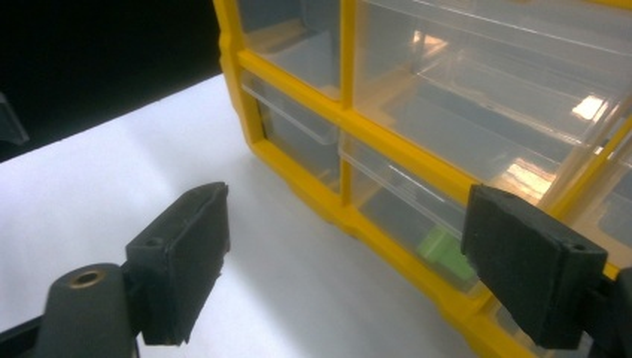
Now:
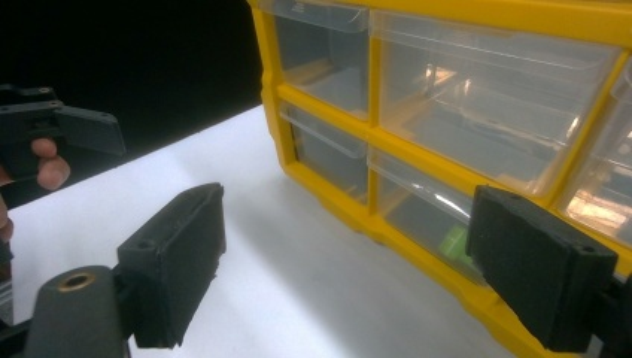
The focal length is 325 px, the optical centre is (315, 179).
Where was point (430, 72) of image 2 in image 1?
[417, 41]
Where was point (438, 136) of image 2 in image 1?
[423, 126]
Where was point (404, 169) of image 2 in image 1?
[381, 161]
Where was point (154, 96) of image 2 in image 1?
[101, 57]
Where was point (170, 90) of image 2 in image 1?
[121, 51]
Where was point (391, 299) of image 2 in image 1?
[362, 301]
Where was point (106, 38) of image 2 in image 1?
out of view
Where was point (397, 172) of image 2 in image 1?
[372, 164]
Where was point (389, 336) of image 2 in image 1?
[358, 345]
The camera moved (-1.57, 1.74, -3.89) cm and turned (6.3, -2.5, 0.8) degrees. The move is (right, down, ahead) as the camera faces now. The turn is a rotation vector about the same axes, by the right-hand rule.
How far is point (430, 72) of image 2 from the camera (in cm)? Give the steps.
Same point in image 1: (417, 41)
Lens distortion: small
Without the rotation = (417, 41) rotated by (-6.3, 2.5, -0.8) degrees = (427, 78)
Shift in y = 78 - 72 = 6 px, too small to triangulate
Estimated depth ~ 18.9 cm
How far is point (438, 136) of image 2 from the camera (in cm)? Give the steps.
Same point in image 1: (423, 126)
Lens distortion: small
Without the rotation = (423, 126) rotated by (-6.3, 2.5, -0.8) degrees = (437, 160)
Shift in y = 160 - 136 = 24 px
Pixels from centre = 160 - 179 = -19 px
Depth = (focal length * move down - pixels from centre * move ahead) / shift = (325 * 1.74 - (-19) * (-3.89)) / 24 = (565.5 - 73.91) / 24 = 491.59 / 24 = 20.5 cm
